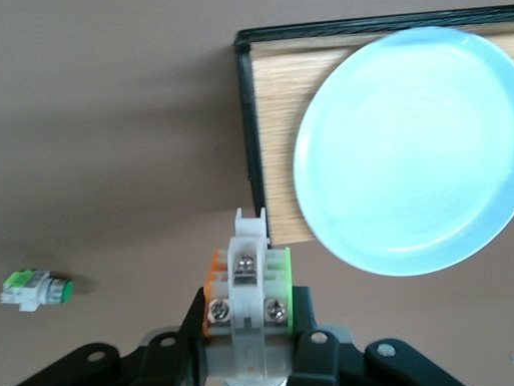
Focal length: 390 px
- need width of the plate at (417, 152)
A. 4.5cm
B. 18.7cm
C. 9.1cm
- B
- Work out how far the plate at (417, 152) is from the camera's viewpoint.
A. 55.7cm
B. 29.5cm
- B
